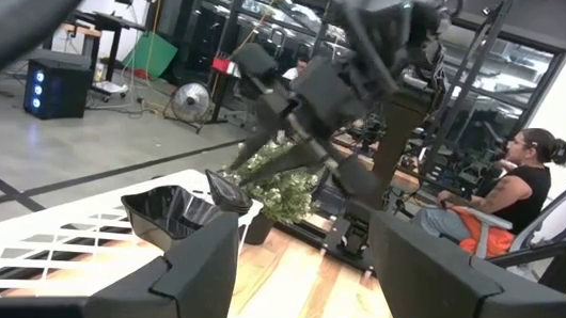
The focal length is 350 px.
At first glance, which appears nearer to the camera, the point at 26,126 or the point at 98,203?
the point at 98,203

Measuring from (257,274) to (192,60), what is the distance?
173.94 inches

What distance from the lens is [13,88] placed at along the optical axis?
350.7 cm

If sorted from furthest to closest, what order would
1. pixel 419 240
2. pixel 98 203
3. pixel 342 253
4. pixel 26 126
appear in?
pixel 26 126, pixel 342 253, pixel 98 203, pixel 419 240

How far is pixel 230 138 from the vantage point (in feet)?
14.641

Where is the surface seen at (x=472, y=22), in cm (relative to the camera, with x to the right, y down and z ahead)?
(185.8, -133.4, 345.5)

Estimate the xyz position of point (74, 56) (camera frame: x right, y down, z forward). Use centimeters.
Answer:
(-203.0, -100.0, 332.1)

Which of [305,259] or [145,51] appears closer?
[305,259]

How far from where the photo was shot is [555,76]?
3221 millimetres

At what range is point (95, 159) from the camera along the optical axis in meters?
2.659

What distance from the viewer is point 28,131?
2.722 meters

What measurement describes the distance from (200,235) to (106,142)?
10.969 feet

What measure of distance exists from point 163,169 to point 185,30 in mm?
2407

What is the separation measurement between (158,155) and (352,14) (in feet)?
10.181

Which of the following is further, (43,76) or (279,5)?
(279,5)

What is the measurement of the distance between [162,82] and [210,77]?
784mm

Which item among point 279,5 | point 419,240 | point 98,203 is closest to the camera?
point 419,240

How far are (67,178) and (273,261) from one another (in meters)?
2.162

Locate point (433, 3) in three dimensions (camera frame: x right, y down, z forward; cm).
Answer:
(15.6, -16.2, 36.7)

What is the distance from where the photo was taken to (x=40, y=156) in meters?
2.422

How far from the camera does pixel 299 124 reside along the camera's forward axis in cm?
33.7

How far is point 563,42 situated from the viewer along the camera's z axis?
3140 millimetres

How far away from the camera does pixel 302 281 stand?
623 mm
